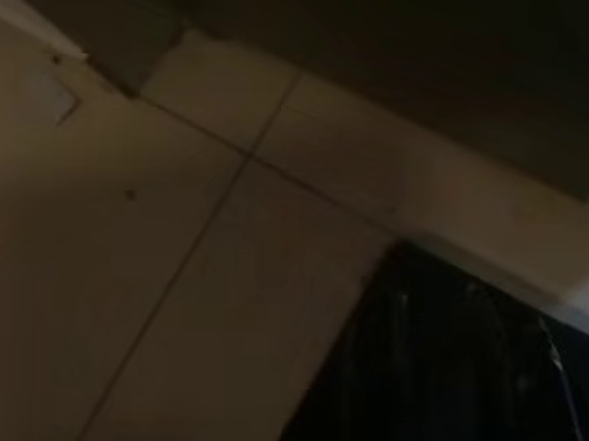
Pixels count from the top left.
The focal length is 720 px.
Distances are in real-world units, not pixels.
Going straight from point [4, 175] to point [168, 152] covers 210 mm.
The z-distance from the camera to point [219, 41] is 895 mm.
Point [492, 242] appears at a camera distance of 743 mm.
